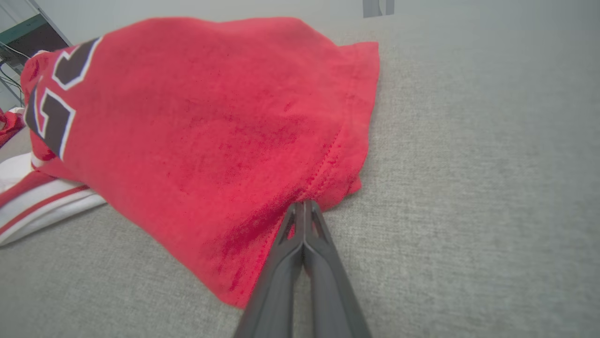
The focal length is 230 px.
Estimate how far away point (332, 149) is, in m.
0.108
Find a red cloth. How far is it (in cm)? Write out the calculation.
Location: (223, 106)
Edge pixels: (107, 34), (339, 200)
Size in pixels = √((339 − 107)² + (200 − 34)²) = 285 px
Actual size ≈ 13.7 cm
Depth = focal length × actual size ÷ size in pixels = 230 × 13.7 ÷ 285 = 11.1 cm
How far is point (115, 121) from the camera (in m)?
0.111
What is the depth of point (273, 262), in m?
0.070
